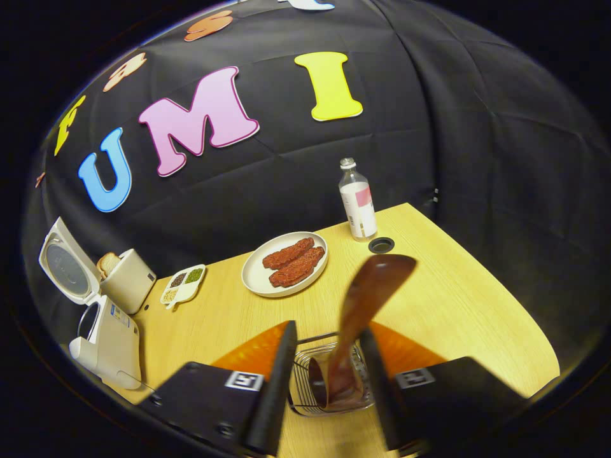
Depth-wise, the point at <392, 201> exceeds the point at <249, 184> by 4 in.
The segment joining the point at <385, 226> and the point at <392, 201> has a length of 11 in.
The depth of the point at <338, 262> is 16 in.
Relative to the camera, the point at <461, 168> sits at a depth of 21 in.
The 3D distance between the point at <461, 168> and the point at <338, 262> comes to 23 in.
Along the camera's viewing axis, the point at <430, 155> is 25 in out.
